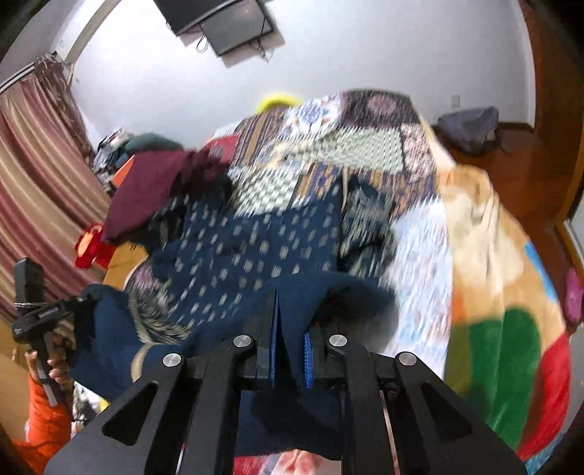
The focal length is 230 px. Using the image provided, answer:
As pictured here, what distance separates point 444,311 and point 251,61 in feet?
5.057

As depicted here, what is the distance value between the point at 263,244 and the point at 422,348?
0.236 m

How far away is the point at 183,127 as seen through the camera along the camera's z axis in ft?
4.829

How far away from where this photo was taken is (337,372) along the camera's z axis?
68 mm

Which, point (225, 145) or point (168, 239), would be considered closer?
point (168, 239)

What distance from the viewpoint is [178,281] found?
335 mm

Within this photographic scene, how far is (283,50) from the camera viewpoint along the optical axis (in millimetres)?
996

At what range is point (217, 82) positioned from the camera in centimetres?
118.9

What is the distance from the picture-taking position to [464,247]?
0.644 ft

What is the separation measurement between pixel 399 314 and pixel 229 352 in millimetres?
153

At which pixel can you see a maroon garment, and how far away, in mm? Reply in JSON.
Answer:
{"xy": [146, 186], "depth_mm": 382}

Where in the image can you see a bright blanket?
(504,292)

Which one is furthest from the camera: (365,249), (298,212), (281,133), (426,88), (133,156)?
(133,156)

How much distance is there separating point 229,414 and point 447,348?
0.550 feet

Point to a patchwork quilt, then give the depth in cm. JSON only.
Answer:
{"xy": [329, 146], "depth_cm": 52.7}

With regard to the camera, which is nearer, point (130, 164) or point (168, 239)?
point (168, 239)

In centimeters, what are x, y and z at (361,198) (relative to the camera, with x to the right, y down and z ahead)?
(12.3, -7.0, 34.5)

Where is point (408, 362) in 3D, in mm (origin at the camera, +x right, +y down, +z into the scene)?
(43, 42, 63)

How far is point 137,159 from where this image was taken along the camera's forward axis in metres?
0.503

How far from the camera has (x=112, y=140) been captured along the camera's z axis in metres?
1.261
